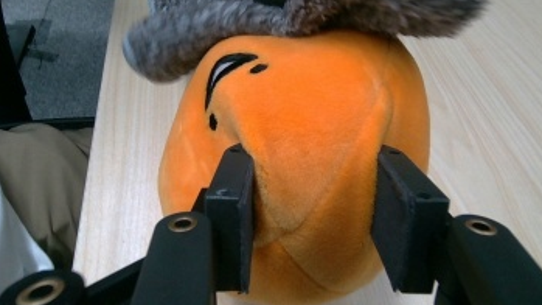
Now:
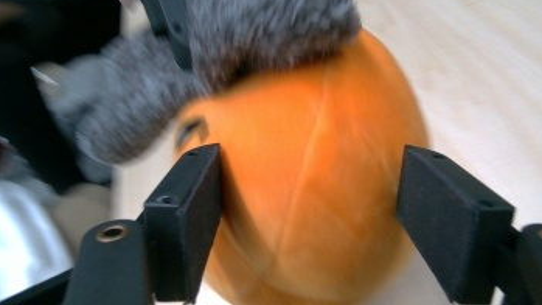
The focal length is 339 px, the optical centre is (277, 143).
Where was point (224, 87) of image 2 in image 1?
moved
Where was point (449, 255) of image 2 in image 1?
on the gripper
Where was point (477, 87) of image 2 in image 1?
[470, 130]
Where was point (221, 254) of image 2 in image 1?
hidden
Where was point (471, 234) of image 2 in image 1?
on the gripper
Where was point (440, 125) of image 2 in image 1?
[433, 157]
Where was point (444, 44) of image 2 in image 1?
[447, 80]
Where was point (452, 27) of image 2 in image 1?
[456, 65]
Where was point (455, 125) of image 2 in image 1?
[447, 161]
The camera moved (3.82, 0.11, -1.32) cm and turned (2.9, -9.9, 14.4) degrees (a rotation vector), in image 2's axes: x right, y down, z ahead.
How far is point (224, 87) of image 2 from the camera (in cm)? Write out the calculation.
Same point in image 1: it moved, so can't triangulate
Depth by eye ≈ 12.8 cm
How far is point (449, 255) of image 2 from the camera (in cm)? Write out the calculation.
Same point in image 1: it moves with the camera, so can't triangulate
Depth by eye ≈ 7.4 cm
